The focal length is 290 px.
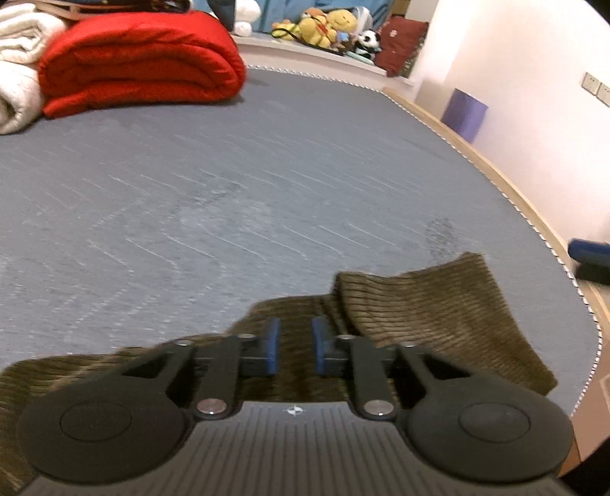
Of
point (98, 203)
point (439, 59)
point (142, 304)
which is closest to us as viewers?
point (142, 304)

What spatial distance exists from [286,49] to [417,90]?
2.702 ft

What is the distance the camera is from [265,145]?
1.838 ft

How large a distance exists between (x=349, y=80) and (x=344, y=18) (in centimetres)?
37.6

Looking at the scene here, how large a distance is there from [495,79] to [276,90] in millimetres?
1180

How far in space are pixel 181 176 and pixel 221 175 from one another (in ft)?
0.222

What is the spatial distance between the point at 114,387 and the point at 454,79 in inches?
73.71

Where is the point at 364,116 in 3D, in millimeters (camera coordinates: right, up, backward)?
(231, 475, -893)

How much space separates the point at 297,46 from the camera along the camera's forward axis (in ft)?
3.501

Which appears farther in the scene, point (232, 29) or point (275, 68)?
point (275, 68)

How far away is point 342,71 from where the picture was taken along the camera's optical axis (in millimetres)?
1215

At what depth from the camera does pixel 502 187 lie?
0.792m

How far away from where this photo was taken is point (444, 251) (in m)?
0.456

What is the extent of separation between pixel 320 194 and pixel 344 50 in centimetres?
130.1

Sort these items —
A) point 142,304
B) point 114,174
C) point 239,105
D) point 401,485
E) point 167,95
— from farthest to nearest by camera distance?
point 239,105 → point 167,95 → point 114,174 → point 142,304 → point 401,485

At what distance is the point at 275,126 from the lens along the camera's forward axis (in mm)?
649

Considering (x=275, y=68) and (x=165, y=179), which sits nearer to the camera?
(x=165, y=179)

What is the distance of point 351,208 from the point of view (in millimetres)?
472

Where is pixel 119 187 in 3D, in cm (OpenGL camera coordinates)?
(-27.9, 10.4, -37.4)

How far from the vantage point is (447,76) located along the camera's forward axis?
1.293 m

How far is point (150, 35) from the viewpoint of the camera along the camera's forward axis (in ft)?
1.462

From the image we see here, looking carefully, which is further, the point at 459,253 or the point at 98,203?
the point at 459,253

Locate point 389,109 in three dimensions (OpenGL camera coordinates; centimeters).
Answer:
(40.1, 63.4, -109.3)
